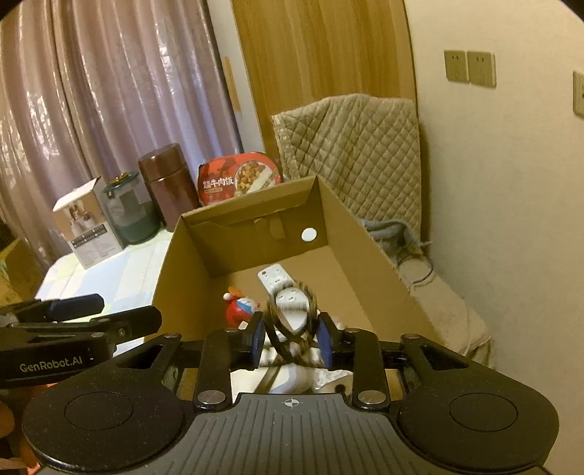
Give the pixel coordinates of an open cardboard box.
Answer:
[350,241]

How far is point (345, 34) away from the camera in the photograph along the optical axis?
0.540 metres

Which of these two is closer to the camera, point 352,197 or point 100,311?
point 100,311

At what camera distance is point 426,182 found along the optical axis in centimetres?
82.2

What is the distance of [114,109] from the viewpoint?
3.564ft

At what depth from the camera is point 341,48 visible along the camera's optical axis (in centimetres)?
56.4

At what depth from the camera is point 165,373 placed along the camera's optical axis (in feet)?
0.214

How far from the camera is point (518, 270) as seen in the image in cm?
53.1

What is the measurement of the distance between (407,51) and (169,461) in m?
0.927

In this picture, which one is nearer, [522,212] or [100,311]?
[100,311]

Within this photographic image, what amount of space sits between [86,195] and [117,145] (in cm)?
94.1

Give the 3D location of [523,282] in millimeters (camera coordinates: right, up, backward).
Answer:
(604, -77, -517)

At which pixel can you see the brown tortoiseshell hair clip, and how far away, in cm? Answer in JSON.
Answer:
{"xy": [292, 322], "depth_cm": 12.6}

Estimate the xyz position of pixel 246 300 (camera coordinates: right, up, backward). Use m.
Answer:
(-0.056, -0.059, -0.335)

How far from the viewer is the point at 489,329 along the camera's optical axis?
2.232ft

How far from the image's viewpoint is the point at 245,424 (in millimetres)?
49

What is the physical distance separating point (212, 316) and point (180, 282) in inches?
3.31

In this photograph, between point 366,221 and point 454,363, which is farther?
point 366,221

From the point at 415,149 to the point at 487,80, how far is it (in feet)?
1.027

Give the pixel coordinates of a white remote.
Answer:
(276, 278)
